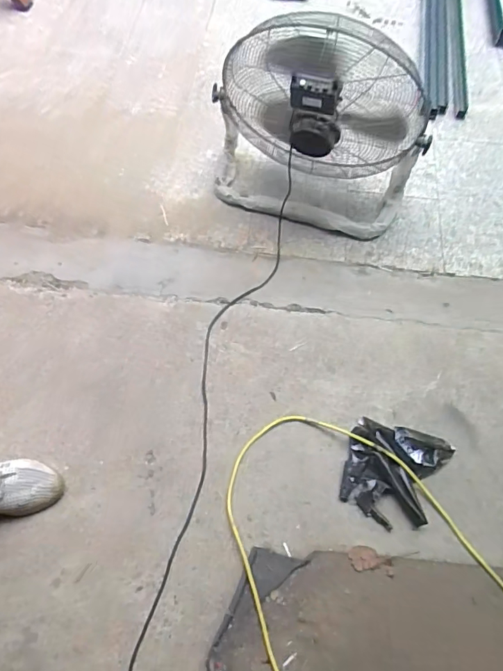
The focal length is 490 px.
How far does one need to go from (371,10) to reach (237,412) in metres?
1.862

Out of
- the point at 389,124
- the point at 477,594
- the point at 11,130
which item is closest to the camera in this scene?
the point at 477,594

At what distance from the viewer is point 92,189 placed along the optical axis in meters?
1.590

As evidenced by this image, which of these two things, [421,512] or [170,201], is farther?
[170,201]

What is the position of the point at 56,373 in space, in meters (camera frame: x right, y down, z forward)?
(-0.476, 0.093, 1.203)

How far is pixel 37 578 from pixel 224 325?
69.1 centimetres

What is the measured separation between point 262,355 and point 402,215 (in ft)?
2.338

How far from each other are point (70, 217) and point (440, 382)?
117.9 cm

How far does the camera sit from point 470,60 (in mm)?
1946

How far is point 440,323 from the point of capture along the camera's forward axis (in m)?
1.335

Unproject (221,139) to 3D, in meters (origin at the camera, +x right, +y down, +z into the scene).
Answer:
(-0.100, -0.665, 1.678)

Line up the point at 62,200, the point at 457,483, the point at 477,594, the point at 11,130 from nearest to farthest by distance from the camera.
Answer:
the point at 477,594 < the point at 457,483 < the point at 62,200 < the point at 11,130

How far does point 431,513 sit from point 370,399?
0.933 ft

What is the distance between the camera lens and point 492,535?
1070 mm

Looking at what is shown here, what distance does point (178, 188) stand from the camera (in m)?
1.586

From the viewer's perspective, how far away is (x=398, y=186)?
155.4 centimetres

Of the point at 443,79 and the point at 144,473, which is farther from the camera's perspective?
the point at 443,79

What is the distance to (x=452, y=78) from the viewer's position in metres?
1.870

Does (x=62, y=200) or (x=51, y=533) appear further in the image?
(x=62, y=200)

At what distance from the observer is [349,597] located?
0.991 metres

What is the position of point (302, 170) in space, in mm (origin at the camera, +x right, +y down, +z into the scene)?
(163, -526, 1580)

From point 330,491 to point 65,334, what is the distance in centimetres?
75.6

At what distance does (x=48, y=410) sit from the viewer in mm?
1161
